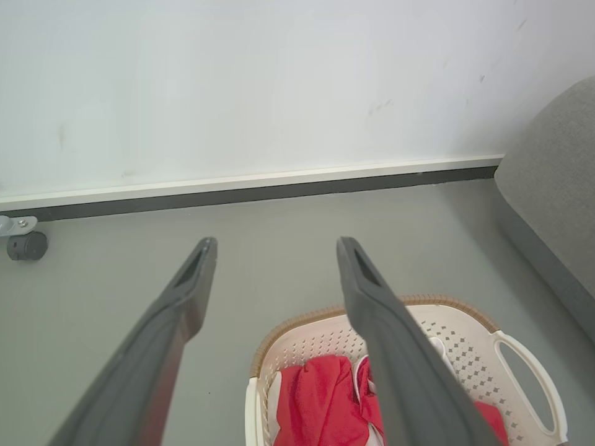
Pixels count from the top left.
Q1. ok so the surface at (155, 66) and the surface at (110, 175), which one is further away from the camera in this shot
A1. The surface at (110, 175) is the more distant one.

Q2. Compute the depth of the surface at (28, 141) in camera coordinates.
A2. It's about 46.3 cm away.

Q3. In the actual world, the surface at (3, 284) is how far from the surface at (207, 223)?
A3. approx 37.4 cm

Q4. What is the depth value of the surface at (483, 348)?
A4. I'd say 37.6 cm.

Q5. What's the as-the-crow-flies distance from the surface at (352, 31) to the surface at (483, 348)?
A5. 48.1 cm

Q6. Range to the surface at (207, 223)?
A6. Estimated at 60.4 cm.

Q7. Along the viewing direction, how far away is the surface at (352, 31)?
A7. Around 47.1 cm.

